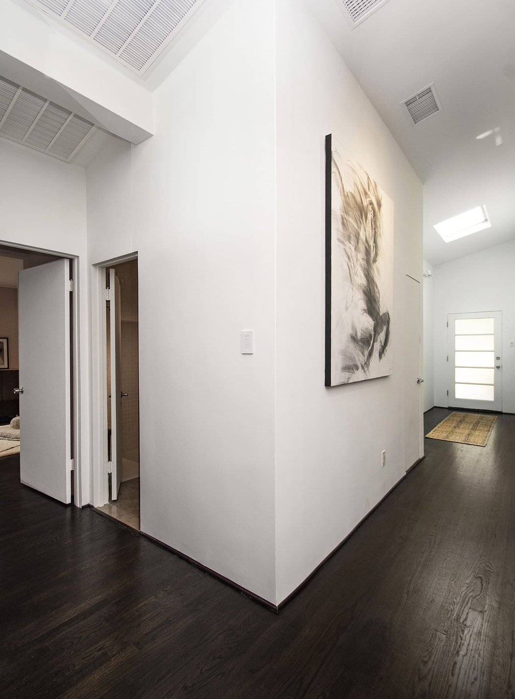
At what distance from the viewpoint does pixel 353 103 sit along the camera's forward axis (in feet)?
8.16

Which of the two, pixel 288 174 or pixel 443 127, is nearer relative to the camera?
pixel 288 174

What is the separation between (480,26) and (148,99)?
7.06ft

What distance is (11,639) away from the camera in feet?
5.29

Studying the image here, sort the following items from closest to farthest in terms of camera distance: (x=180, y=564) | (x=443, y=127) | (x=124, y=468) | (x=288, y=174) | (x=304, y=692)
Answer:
(x=304, y=692) < (x=288, y=174) < (x=180, y=564) < (x=443, y=127) < (x=124, y=468)

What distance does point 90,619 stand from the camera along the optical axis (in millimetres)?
1722

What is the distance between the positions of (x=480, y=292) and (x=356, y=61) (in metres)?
6.55

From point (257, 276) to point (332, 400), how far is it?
0.93 meters

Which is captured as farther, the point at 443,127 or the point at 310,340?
the point at 443,127

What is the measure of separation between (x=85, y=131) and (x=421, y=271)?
373 cm

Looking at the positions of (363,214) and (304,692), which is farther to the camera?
(363,214)

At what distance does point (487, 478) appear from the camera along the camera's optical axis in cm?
363

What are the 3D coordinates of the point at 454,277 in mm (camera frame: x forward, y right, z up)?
(7848, 4366, 1593)

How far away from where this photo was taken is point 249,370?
6.01 feet

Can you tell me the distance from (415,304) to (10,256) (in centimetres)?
416

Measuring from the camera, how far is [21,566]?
2.16 meters

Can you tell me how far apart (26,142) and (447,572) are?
4.07 metres

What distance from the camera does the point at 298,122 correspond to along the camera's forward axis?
1.88m

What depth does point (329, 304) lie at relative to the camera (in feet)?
6.86

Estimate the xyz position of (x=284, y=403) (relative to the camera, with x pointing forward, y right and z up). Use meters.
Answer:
(1.78, 0.14, -0.27)

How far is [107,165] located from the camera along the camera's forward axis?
2.80 m

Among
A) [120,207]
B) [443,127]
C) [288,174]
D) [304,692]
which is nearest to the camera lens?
[304,692]

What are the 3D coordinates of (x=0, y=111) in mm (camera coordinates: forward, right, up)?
(2334, -1688, 1566)
